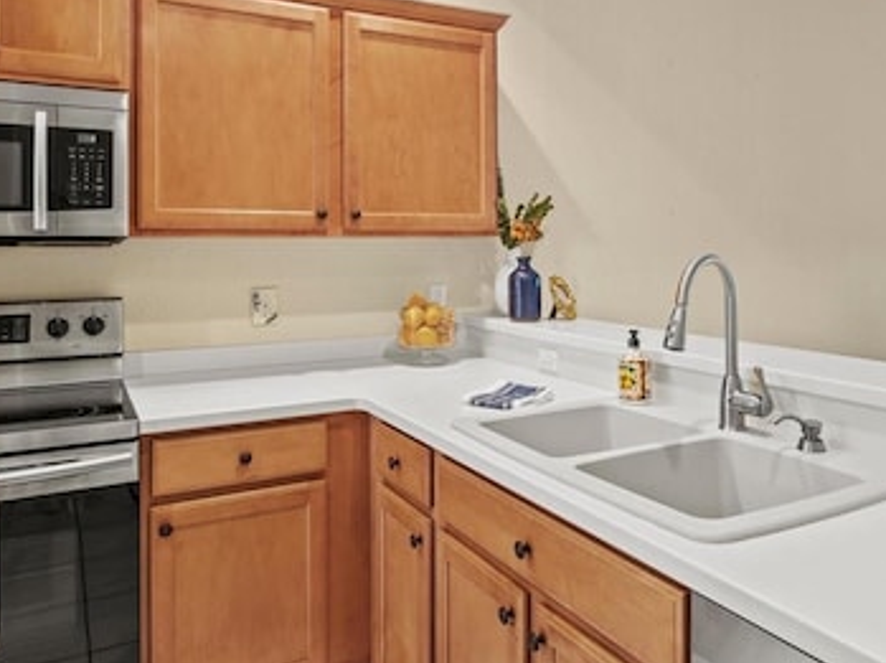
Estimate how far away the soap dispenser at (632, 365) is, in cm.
201.5
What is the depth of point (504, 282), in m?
2.902
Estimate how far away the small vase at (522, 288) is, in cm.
281.1
